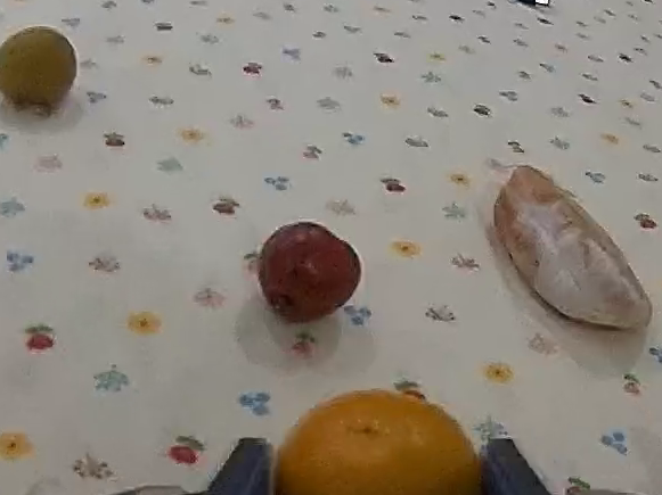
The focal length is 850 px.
1. After a quarter turn clockwise, is the small green-yellow fruit located at (34, 65) below or above the red fruit located at (308, 270)? Return JSON.
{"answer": "above"}
2. If the small green-yellow fruit located at (34, 65) were slid sideways to the farther side edge of the photo, which edge would it reach, left or right? Return JSON.
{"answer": "right"}
3. If a horizontal line swept down the image from its top edge, which would it touch first, the red fruit located at (308, 270) or the small green-yellow fruit located at (34, 65)? Return JSON.
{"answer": "the small green-yellow fruit"}
